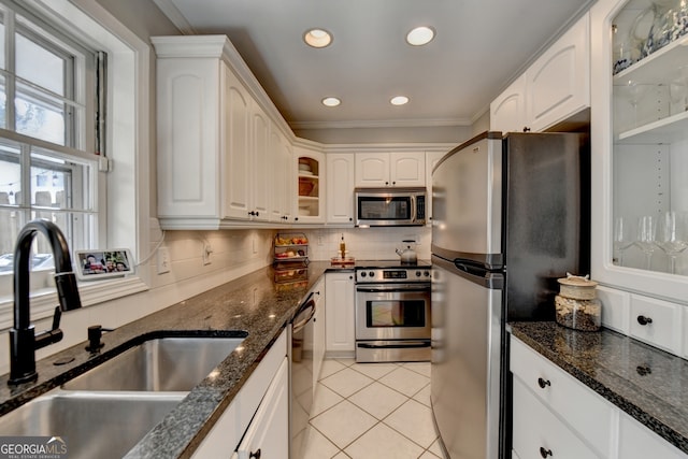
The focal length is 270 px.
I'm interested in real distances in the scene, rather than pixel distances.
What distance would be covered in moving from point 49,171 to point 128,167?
0.84 ft

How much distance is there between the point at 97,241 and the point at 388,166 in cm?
256

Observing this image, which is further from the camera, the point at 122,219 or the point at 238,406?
the point at 122,219

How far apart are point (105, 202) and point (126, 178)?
14 centimetres

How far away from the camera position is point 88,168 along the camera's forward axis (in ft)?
3.92

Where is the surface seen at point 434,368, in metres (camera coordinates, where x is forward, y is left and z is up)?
(1.81, -0.60, -0.92)

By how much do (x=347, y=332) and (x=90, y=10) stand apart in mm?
2712

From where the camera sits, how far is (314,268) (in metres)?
2.74

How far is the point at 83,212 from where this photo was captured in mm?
1153

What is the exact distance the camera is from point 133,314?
121 cm

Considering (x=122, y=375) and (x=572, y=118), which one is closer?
(x=122, y=375)

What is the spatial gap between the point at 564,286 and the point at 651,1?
1073mm

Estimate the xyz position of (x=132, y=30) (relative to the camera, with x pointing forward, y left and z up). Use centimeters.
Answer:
(126, 97, 91)

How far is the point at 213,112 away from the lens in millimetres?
1384

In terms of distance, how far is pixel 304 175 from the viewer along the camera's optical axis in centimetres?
296

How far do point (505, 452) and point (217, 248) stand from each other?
1.93m

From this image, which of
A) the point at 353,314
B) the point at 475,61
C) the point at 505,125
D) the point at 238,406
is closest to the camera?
the point at 238,406

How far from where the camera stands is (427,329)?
2.66 meters

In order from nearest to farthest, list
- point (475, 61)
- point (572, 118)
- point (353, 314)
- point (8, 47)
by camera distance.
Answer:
point (8, 47)
point (572, 118)
point (475, 61)
point (353, 314)

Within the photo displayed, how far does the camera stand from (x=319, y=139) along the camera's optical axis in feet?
10.7

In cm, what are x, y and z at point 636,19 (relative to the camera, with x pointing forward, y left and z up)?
(102, -109, 78)

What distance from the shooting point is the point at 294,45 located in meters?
1.84

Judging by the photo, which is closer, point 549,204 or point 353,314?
point 549,204
